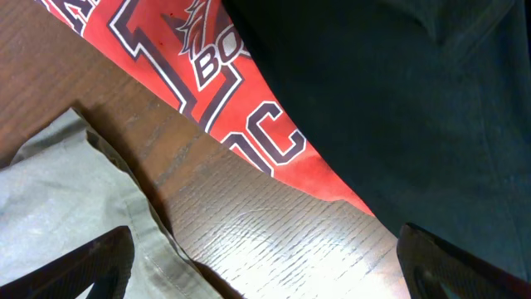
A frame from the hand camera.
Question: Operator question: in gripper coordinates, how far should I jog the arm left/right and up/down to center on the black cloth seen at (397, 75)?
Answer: right: 9.9 centimetres / up: 3.8 centimetres

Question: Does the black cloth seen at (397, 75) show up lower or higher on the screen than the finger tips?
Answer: higher

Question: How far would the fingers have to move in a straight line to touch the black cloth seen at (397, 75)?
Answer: 17.0 centimetres

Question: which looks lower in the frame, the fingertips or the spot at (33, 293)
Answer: the spot at (33, 293)

